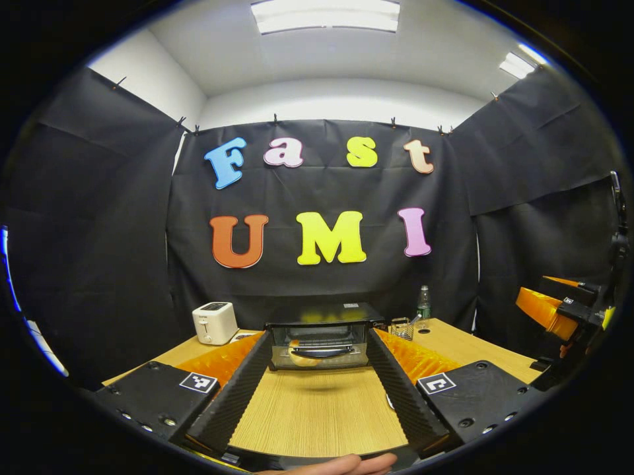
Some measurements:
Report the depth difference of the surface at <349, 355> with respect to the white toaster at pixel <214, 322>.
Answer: -0.130 meters
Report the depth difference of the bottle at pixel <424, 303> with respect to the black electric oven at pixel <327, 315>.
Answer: 0.162 meters
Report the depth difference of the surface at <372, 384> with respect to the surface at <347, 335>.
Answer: -0.256 meters
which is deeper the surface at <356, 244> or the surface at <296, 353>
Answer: The surface at <356, 244>
